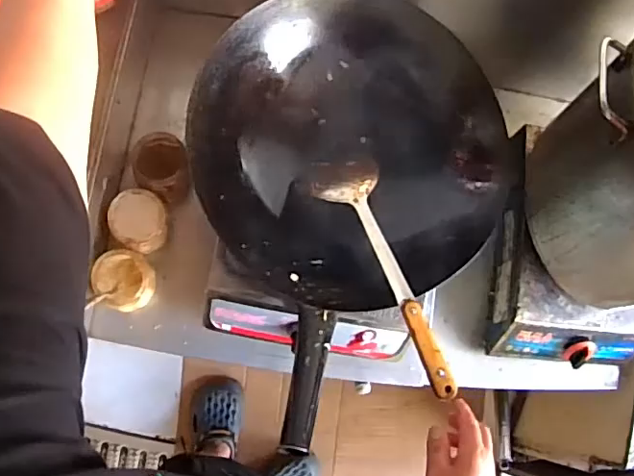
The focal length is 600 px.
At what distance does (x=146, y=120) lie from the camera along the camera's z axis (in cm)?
89.4

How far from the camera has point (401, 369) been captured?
84.2 cm

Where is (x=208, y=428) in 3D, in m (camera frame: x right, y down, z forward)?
(-0.220, 0.426, 1.257)

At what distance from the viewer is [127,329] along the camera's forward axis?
0.826 meters

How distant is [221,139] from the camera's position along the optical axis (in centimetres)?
68.5

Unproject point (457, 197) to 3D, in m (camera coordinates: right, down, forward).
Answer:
(0.166, -0.043, 0.688)

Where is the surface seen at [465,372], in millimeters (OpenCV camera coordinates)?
(249, 224, 942)

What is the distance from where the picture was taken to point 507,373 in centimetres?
96.6

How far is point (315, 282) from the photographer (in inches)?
26.34

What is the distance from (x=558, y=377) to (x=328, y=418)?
574 millimetres

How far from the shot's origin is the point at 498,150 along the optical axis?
712 mm

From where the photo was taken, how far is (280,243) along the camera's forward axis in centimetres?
68.2

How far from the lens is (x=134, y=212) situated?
77.8 cm
